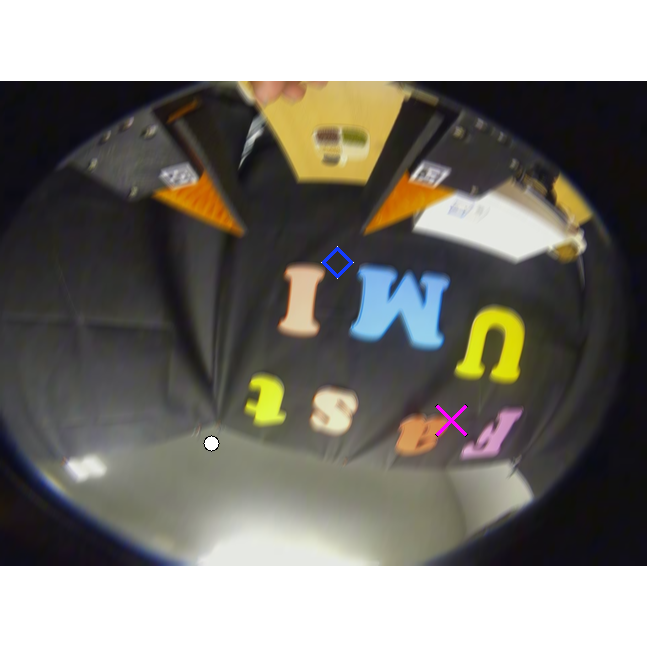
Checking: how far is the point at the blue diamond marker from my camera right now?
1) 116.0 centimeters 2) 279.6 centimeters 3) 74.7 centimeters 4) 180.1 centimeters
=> 3
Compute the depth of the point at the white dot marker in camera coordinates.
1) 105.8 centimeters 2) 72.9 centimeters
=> 1
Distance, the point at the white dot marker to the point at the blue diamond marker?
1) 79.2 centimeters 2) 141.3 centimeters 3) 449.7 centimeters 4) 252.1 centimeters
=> 2
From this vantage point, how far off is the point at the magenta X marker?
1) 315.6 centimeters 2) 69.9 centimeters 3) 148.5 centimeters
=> 2
